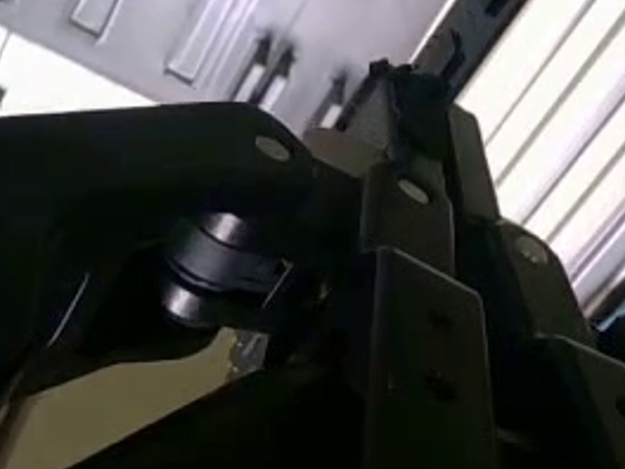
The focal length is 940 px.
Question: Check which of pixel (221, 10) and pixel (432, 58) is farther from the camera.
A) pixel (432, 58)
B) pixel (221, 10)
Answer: B) pixel (221, 10)

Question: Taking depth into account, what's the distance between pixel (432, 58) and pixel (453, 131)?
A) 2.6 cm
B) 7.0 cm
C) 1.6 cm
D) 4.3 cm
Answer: A) 2.6 cm

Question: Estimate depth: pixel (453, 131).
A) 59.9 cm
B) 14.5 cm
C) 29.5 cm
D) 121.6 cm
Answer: B) 14.5 cm

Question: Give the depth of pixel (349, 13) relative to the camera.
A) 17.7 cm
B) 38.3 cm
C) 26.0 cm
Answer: B) 38.3 cm

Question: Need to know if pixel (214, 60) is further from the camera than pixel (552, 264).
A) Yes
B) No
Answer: A) Yes

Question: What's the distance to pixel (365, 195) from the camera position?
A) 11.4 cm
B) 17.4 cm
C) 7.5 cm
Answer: A) 11.4 cm

